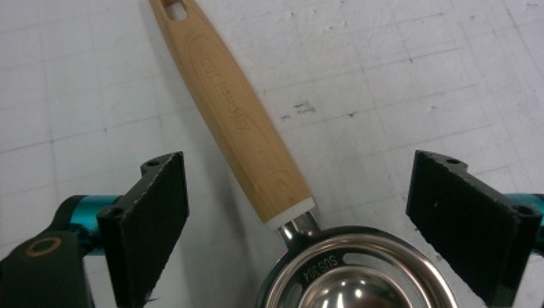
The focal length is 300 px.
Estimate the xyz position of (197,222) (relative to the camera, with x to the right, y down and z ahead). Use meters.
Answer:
(-0.031, 0.028, 0.122)

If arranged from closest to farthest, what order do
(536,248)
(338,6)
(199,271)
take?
(536,248) < (199,271) < (338,6)

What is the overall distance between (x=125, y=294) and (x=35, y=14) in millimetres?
148

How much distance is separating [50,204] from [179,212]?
0.228 feet

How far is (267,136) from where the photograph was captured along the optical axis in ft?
0.37

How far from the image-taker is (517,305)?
0.387ft

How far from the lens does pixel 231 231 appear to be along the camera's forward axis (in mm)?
122

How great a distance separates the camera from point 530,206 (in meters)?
0.07

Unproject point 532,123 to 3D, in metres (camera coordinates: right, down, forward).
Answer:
(0.117, -0.014, 0.136)

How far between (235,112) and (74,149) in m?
0.07

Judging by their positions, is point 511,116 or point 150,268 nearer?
point 150,268

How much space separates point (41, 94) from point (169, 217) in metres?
0.10

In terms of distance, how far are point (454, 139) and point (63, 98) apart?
0.575 ft

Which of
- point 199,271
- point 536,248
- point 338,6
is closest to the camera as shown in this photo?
point 536,248

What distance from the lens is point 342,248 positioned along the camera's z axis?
0.11 meters

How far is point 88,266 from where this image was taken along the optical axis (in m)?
0.10

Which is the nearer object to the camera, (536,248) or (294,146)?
(536,248)

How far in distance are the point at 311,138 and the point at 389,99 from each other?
0.133ft

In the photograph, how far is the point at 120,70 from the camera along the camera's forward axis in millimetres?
135

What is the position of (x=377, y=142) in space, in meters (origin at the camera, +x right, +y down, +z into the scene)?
(0.046, -0.005, 0.132)

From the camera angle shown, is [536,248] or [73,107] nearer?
[536,248]

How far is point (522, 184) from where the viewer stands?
0.13 meters

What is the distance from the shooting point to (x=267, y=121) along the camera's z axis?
0.12 metres
